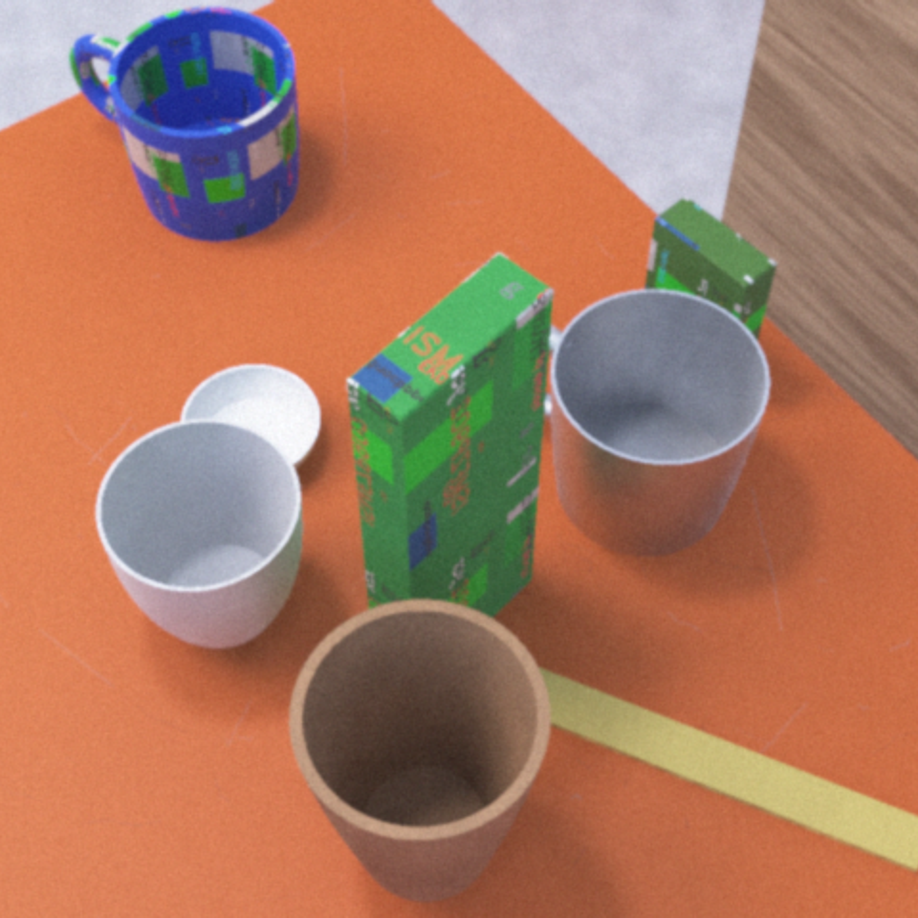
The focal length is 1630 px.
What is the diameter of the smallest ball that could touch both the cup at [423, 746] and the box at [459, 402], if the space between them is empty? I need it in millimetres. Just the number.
15
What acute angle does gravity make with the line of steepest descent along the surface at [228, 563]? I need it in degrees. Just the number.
90
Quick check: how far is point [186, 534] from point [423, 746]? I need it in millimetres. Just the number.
126
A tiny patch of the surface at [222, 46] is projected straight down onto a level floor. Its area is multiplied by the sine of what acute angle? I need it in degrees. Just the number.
2
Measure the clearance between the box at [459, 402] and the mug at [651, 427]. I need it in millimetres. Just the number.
23
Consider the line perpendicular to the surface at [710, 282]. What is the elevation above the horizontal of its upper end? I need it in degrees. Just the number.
0
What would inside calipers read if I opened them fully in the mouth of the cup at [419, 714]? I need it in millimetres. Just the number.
68
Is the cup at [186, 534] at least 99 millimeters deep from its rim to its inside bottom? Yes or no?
No.
